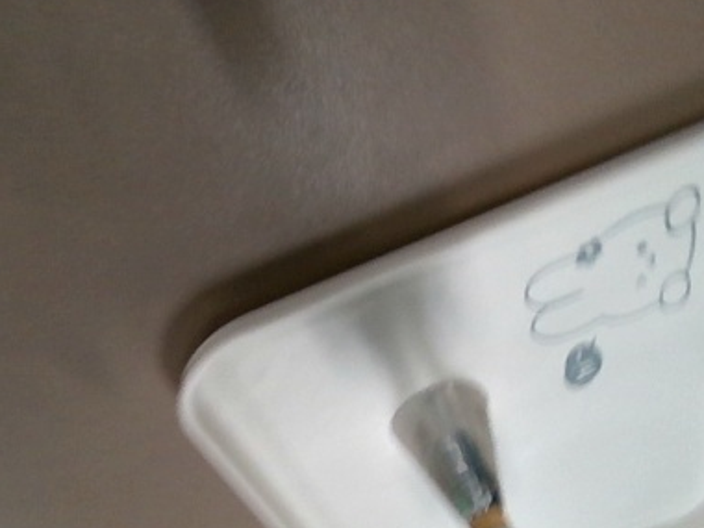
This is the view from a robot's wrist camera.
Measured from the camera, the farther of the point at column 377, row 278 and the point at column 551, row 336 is the point at column 551, row 336.
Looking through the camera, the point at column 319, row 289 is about twenty-two centimetres away.
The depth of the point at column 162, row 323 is twenty-one centimetres.
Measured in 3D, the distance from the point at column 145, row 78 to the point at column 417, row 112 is seven centimetres.
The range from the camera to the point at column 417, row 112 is nineteen centimetres.
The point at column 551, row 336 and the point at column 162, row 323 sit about fourteen centimetres from each other.
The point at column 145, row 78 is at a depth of sixteen centimetres.
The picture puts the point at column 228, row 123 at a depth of eighteen centimetres.
